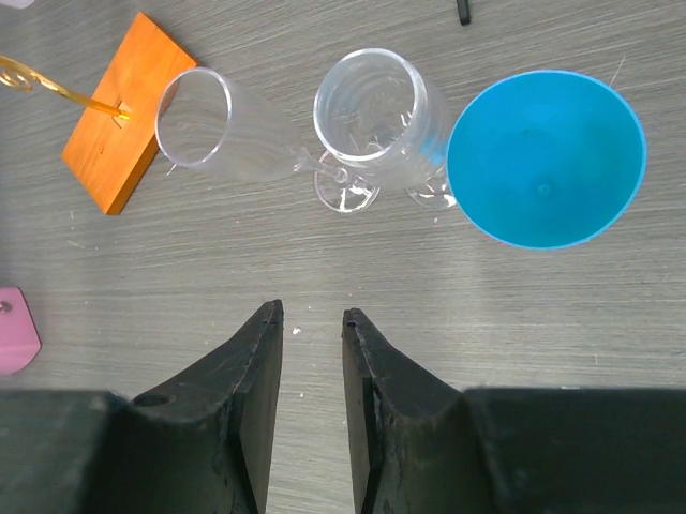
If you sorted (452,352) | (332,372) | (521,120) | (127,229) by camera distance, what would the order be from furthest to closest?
(127,229) > (332,372) > (452,352) > (521,120)

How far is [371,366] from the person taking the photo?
9.2 cm

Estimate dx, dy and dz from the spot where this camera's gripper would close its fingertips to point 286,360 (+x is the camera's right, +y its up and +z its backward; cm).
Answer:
(-4.6, -8.6, -31.1)

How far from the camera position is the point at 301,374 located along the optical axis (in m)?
0.45

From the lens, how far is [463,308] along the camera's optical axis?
391 mm

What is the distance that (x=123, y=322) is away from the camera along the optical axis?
556mm

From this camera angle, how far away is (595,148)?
0.25 m

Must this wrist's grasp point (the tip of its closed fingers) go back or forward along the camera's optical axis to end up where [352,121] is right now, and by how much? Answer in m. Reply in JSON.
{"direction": "forward", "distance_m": 0.111}

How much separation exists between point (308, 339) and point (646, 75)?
0.35 meters

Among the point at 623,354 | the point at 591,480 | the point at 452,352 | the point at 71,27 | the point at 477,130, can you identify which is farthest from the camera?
the point at 71,27

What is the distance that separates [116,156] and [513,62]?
438 millimetres

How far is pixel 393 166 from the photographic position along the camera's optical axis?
0.828ft

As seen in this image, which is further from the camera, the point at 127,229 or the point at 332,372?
the point at 127,229

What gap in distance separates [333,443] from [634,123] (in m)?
0.36

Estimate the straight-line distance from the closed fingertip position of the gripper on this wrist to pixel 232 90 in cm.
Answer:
14.3

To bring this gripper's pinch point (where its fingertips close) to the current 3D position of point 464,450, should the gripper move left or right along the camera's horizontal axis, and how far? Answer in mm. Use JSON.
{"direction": "right", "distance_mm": 21}

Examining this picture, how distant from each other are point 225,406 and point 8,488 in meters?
0.04

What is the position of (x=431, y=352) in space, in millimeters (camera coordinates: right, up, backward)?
(75, -82, -402)

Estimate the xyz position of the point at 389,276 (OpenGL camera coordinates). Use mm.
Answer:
(41, -18, -418)

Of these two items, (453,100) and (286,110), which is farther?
(286,110)

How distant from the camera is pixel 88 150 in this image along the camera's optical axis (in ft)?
1.83

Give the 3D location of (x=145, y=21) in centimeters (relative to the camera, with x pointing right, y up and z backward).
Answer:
(-22.8, 27.1, -52.0)

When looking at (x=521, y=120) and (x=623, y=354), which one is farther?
(x=623, y=354)

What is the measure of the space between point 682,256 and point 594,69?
15.0cm

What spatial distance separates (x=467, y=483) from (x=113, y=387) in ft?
2.03

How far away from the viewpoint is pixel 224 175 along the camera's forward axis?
273 mm

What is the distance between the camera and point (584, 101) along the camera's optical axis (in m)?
0.23
